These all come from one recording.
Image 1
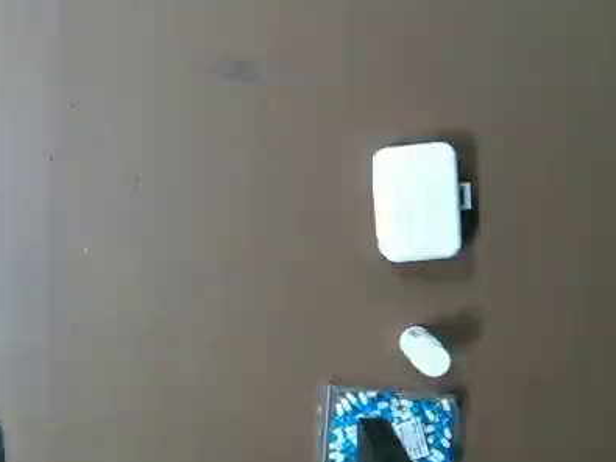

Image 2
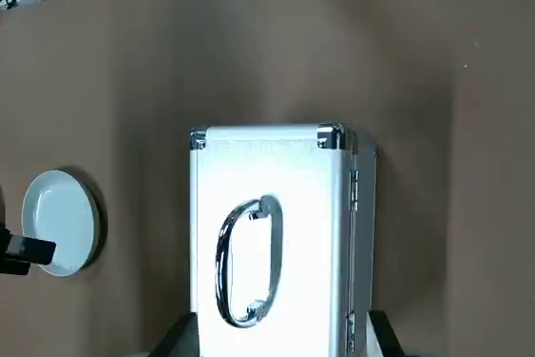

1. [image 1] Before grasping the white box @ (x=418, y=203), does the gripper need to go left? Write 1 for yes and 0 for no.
0
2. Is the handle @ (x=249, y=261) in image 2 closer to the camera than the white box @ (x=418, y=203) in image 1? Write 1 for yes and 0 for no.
1
